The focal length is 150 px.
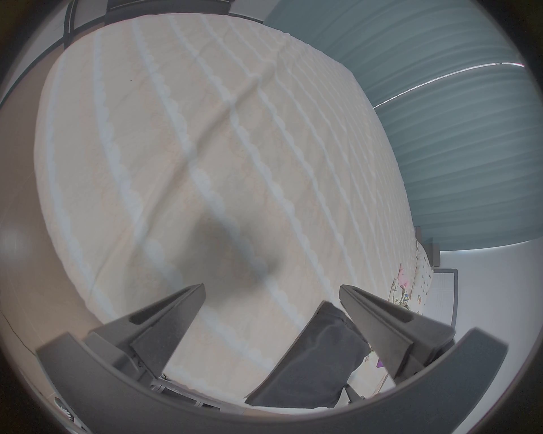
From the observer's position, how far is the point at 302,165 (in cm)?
22.0

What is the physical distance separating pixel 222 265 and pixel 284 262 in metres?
0.08

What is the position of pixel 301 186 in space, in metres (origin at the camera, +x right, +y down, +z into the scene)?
(0.046, -0.046, 0.213)

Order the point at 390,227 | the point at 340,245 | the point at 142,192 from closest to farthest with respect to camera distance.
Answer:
the point at 142,192
the point at 340,245
the point at 390,227

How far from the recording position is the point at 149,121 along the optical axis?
10.9 cm

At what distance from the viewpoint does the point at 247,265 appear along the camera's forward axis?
0.15m

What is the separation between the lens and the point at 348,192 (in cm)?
29.1

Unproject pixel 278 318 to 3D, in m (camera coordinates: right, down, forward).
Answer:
(0.011, 0.132, 0.167)

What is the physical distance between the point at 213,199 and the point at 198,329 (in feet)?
0.44

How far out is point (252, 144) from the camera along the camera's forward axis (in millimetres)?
176

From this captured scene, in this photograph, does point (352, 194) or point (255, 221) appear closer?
point (255, 221)

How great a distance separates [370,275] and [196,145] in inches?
17.83

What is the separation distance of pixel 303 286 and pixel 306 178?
0.16 meters

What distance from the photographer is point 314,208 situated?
225 mm

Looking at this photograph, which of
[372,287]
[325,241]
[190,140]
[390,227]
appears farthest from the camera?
[390,227]

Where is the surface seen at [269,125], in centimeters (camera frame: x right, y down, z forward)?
(-0.2, -13.4, 19.4)

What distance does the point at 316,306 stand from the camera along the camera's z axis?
0.679 ft

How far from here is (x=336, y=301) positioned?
234mm

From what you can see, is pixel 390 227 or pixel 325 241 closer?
pixel 325 241

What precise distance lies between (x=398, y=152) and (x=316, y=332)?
1.60 m

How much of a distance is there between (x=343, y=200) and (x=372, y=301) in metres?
0.25

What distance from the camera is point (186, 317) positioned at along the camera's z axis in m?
0.07

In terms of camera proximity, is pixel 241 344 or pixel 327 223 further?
pixel 327 223
